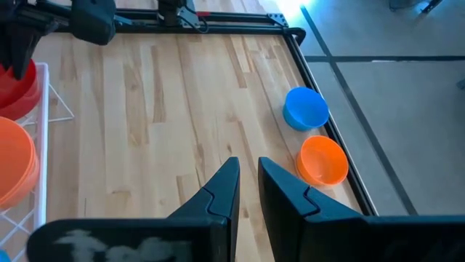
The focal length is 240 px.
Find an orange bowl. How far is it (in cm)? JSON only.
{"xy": [322, 159], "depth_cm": 58.5}
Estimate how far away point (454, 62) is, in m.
2.687
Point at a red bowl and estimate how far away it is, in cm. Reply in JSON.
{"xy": [19, 102], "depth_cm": 31.1}
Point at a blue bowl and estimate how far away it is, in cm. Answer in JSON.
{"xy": [306, 111], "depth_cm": 63.8}
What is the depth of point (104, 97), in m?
0.533
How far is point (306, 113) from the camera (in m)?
0.636
